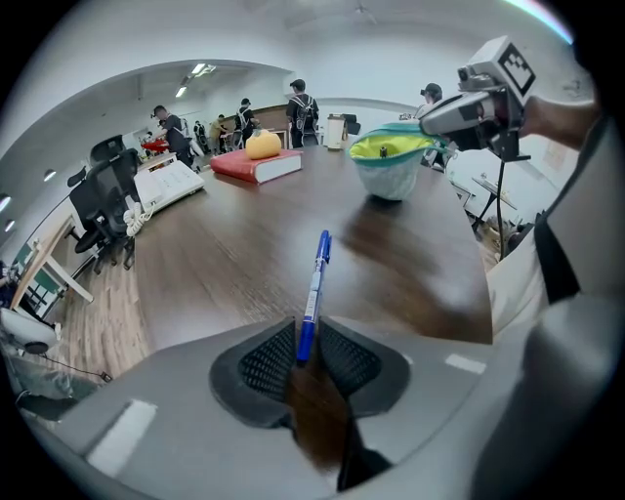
**Question:** How far is the spot at pixel (203, 273) from me, looking through this camera, in centimetres? Roughly is fine.
**Answer:** Around 14 cm.

**Question:** Distance of the spot at pixel (328, 119) from the lens, in centimetres? Roughly is fine.
**Answer:** Around 61 cm.

**Question:** The pen at (315, 284) is less than 6 cm from camera, true?
**Answer:** No.

**Question:** For the spot at pixel (321, 158) and the spot at pixel (254, 175), how much farther from the camera is the first, in centimetres? Roughly is fine.
**Answer:** Around 24 cm.

**Question:** How much farther into the scene does the spot at pixel (174, 228) lie than the spot at pixel (421, 152), in centimetres? Roughly is fine.
**Answer:** Around 6 cm.

**Question:** How far away does the spot at pixel (187, 234) sit from the point where this was shot, in centimetres? Roughly is fine.
**Answer:** Around 19 cm.

